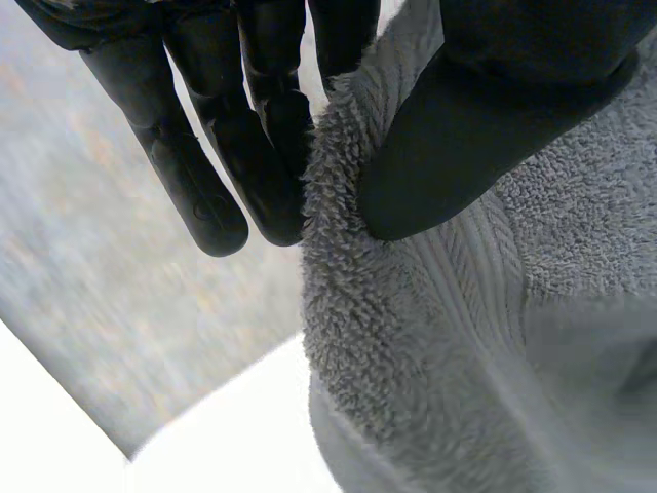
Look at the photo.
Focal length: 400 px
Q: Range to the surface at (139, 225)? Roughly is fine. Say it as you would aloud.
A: sixty-five centimetres
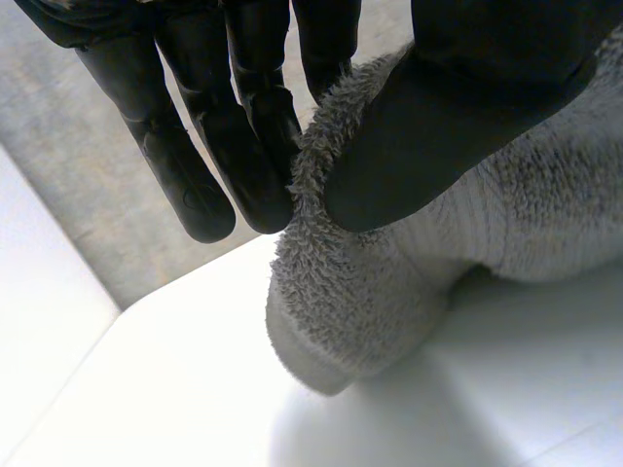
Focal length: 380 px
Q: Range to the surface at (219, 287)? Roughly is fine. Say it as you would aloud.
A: fifty centimetres
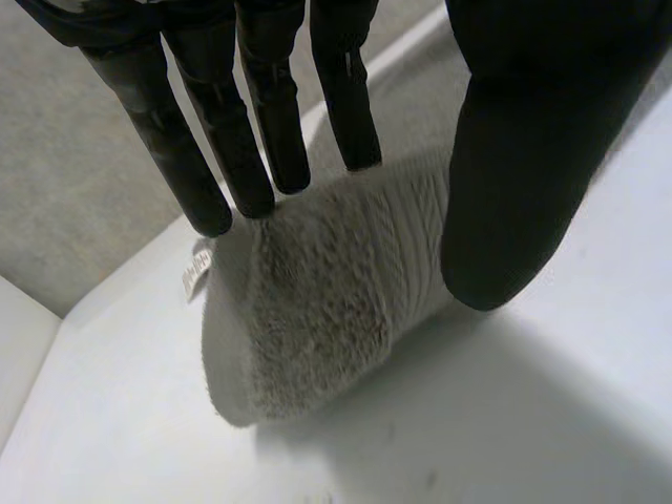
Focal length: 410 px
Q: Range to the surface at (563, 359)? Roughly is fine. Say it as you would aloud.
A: sixteen centimetres
